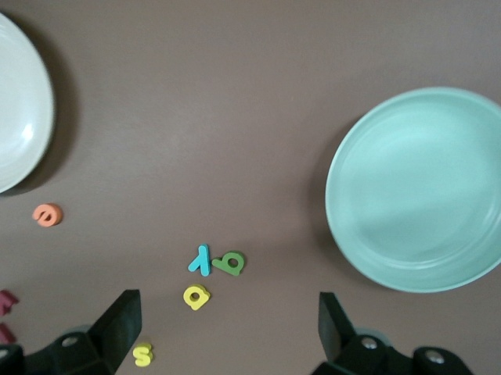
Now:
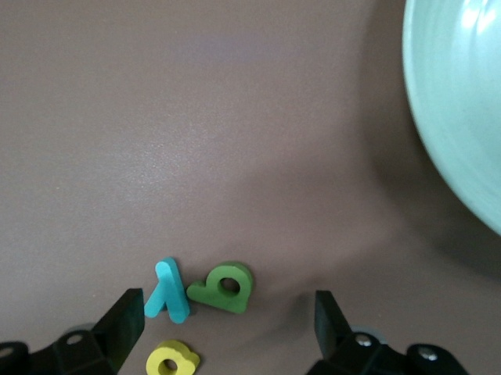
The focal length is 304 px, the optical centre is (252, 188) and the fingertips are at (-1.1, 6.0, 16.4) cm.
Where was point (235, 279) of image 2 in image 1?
[236, 259]
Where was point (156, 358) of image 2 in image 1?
[189, 291]
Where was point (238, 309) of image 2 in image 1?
[235, 274]
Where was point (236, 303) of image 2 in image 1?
[235, 271]
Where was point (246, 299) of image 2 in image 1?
[240, 269]
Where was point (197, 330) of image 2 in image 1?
[212, 281]
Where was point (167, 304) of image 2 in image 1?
[200, 265]
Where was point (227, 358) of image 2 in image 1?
[224, 296]
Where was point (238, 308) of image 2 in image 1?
[235, 273]
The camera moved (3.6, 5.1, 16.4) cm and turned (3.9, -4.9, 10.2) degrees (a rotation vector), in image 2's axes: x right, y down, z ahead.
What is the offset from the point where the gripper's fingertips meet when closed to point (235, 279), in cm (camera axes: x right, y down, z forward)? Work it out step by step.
In image 1: (236, 259)
Lens distortion: small
With the camera's turn undone = (236, 259) rotated by (-3.9, 4.9, -10.2) degrees = (277, 281)
Parallax in x = 277 - 235 = 42 px
Pixels from centre = 277 - 252 = 25 px
Depth = (focal length · move right - pixels from centre · move ahead) / parallax = (304 · 3.6 - 25 · 16.4) / 42 = (1094.4 - 410) / 42 = 684.4 / 42 = 16.3 cm
Right of the camera = (x - centre x) · depth / focal length = (235 - 252) · 16.3 / 304 = -0.9 cm
Down from the camera = (y - centre y) · depth / focal length = (279 - 188) · 16.3 / 304 = 4.9 cm
From the fingertips = (right, down, depth) - fingertips = (-0.9, 4.9, 16.3) - (-1.1, 6.0, 16.4) = (0.2, -1.1, -0.1) cm
Is that point where the fingertips would close? maybe
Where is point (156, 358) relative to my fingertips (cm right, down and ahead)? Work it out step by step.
In image 1: (189, 291)
Lens distortion: small
With the camera's turn undone = (189, 291) rotated by (-3.9, 4.9, -10.2) degrees = (236, 321)
Parallax in x = 236 - 156 = 80 px
Pixels from centre = 236 - 252 = -16 px
Depth = (focal length · move right - pixels from centre · move ahead) / parallax = (304 · 3.6 - (-16) · 16.4) / 80 = (1094.4 - (-262.4)) / 80 = 1356.8 / 80 = 17.0 cm
Right of the camera ≈ -5.4 cm
Down from the camera ≈ 9.7 cm
From the fingertips = (right, down, depth) - fingertips = (-5.4, 9.7, 17.0) - (-1.1, 6.0, 16.4) = (-4.3, 3.7, 0.6) cm
Is that point where the fingertips would close? no
